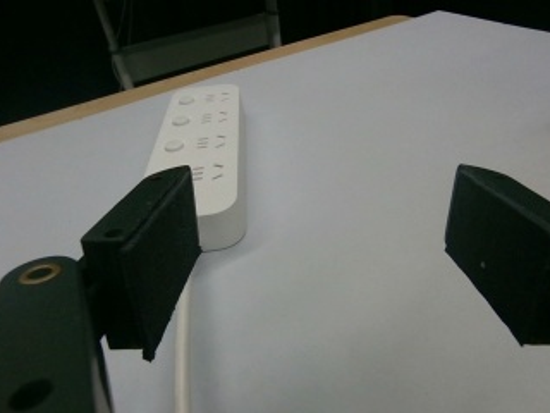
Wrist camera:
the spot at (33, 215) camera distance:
29.5 centimeters.
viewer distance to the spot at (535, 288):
7.3 centimeters.
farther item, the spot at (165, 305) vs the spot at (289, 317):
The spot at (289, 317).
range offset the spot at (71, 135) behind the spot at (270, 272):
16.7 centimeters.
